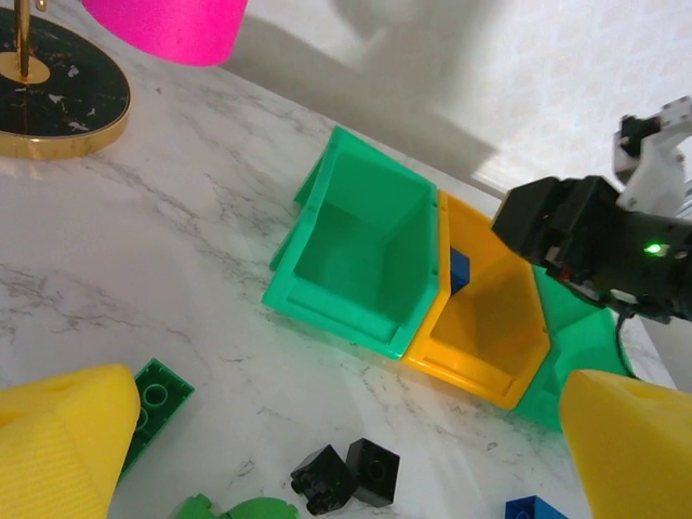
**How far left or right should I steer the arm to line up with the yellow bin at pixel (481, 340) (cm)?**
13.4 centimeters right.

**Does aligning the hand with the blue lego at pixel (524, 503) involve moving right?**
Yes.

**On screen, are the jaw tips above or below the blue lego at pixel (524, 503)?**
Above.

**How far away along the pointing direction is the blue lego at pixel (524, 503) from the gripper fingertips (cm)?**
12.7 centimeters.

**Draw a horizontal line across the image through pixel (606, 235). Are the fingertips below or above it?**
Below.

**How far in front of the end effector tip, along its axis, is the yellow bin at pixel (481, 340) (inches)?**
10.6 inches.

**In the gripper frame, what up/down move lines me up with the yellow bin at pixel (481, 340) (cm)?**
21.3 centimeters down.

